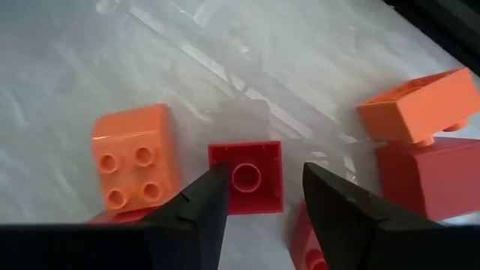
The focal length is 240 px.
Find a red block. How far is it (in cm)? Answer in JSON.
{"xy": [252, 158], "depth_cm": 10.7}
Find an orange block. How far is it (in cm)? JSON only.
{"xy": [132, 137], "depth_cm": 10.8}
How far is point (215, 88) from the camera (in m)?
0.128
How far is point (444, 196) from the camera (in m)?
0.098
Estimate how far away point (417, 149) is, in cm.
10.2
